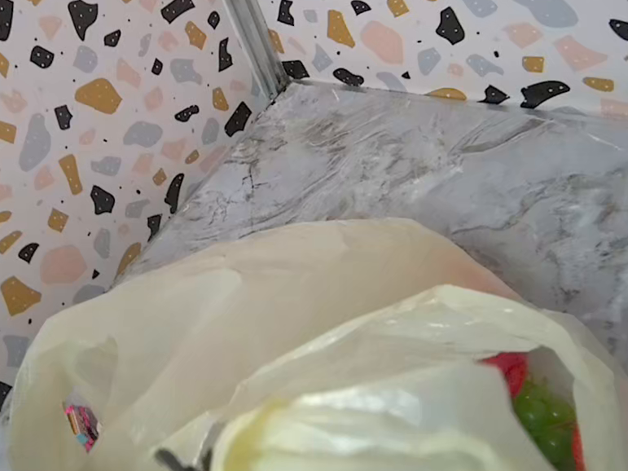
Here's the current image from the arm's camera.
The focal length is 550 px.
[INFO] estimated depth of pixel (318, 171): 66.5cm.
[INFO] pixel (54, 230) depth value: 63.3cm.
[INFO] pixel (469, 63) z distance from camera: 65.1cm.
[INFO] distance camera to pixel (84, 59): 60.5cm.
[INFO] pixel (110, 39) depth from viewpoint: 62.5cm.
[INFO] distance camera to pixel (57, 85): 58.8cm.
